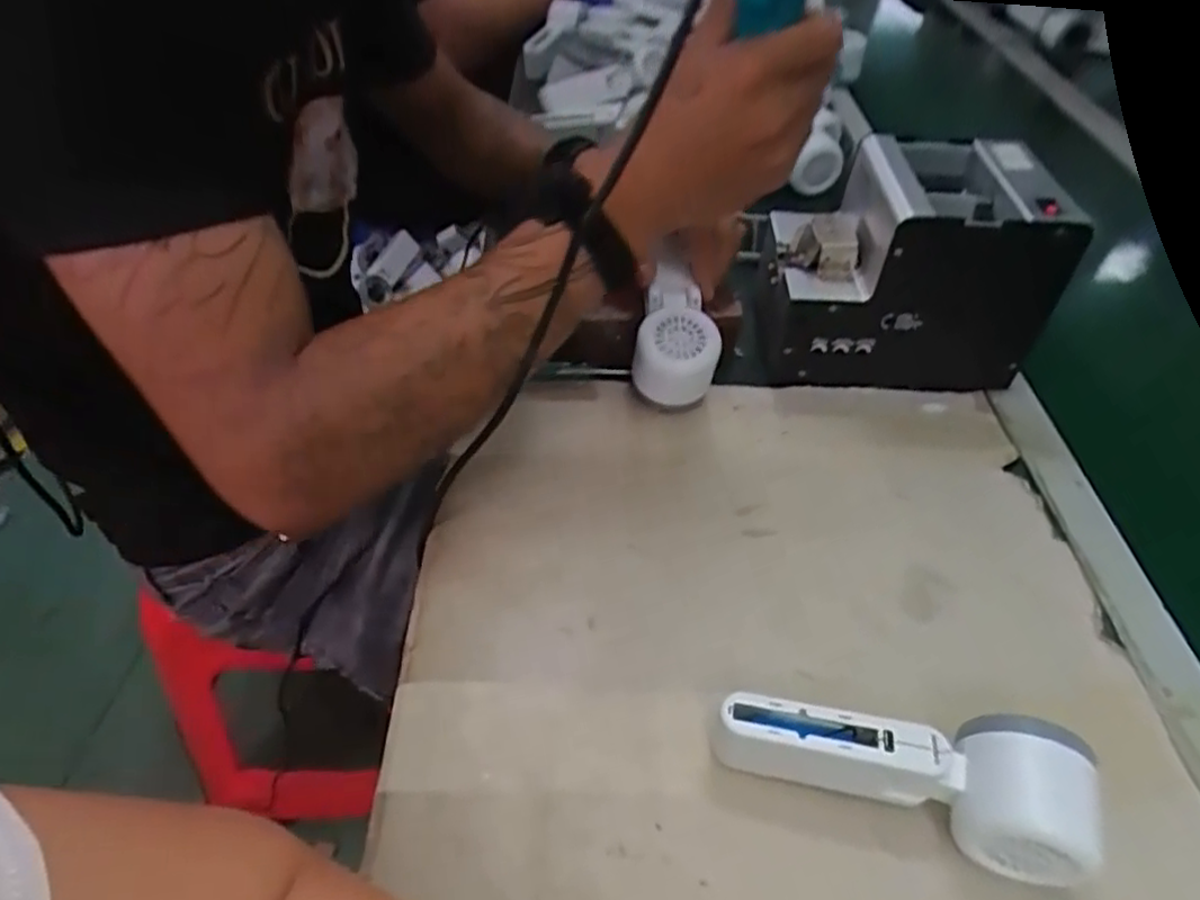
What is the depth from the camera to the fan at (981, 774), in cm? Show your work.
Edge pixels: (720, 702), (1102, 830)
True size across the line of sight: about 19.1 cm
Size in pixels = sqrt((1102 - 720)^2 + (830 - 702)^2) = 403 px
Focal length: about 750 px
Depth = focal length * true size / size in pixels = 750 * 19.1 / 403 = 35.5 cm
